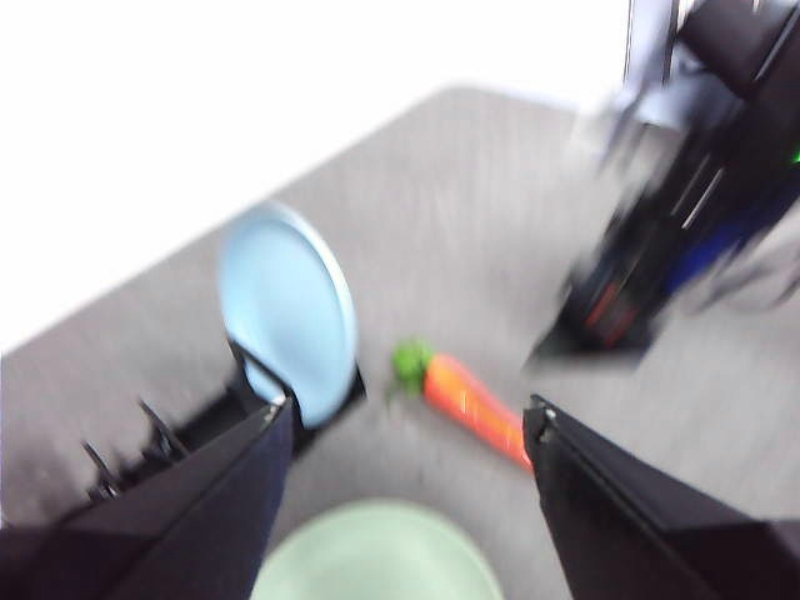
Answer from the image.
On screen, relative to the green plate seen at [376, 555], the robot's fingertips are higher.
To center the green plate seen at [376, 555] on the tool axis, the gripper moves 1.0 in to the left and 11.2 in down.
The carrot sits 15.7 in from the gripper's fingertips.
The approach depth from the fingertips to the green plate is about 9.7 in.
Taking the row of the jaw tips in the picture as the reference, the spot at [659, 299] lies above it.
